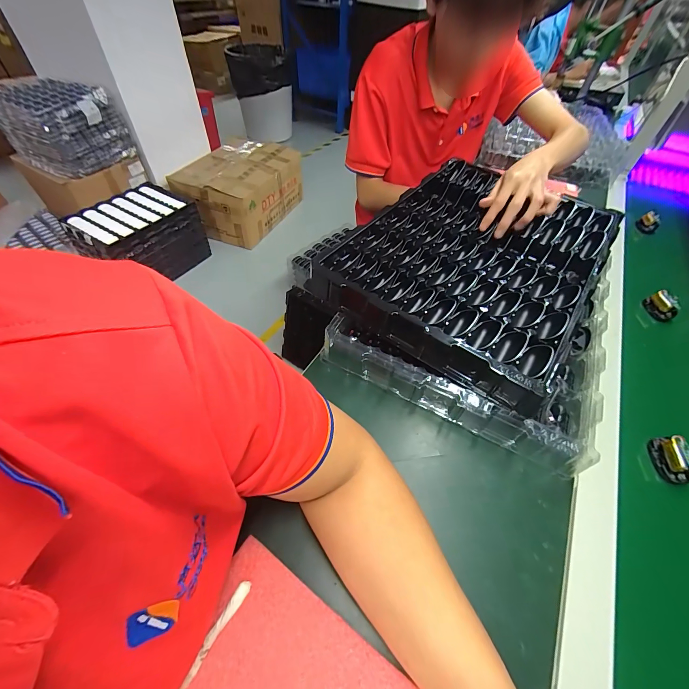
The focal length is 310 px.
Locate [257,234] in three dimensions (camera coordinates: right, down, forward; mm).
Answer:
(-518, -650, 1861)

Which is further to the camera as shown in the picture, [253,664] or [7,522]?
[253,664]

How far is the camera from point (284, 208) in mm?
1971

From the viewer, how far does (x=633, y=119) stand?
114.0 centimetres

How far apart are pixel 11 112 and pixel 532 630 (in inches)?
89.18

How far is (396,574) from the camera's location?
0.805 feet

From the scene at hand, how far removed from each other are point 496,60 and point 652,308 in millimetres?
543

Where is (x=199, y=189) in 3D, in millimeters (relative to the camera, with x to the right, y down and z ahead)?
(-780, -832, 1690)

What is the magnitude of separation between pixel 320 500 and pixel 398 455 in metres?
0.121

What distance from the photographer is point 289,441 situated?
216 mm

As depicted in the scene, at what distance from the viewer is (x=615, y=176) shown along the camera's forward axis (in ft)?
2.722

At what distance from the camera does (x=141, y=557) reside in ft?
0.503

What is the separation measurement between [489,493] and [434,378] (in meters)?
0.139

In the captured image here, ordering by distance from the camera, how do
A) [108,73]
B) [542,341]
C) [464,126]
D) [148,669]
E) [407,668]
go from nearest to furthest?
[148,669] → [407,668] → [542,341] → [464,126] → [108,73]

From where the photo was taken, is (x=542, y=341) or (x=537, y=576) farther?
(x=542, y=341)

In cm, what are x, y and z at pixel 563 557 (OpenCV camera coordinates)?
(21.7, 21.0, 31.0)

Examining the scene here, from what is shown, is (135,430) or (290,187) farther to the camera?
(290,187)

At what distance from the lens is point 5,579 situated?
0.113m

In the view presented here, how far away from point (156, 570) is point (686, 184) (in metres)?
1.867

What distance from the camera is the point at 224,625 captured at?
26.2 centimetres

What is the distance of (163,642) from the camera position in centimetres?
17.9

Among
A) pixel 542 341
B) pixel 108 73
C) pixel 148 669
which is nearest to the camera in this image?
pixel 148 669

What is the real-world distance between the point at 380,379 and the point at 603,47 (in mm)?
1544
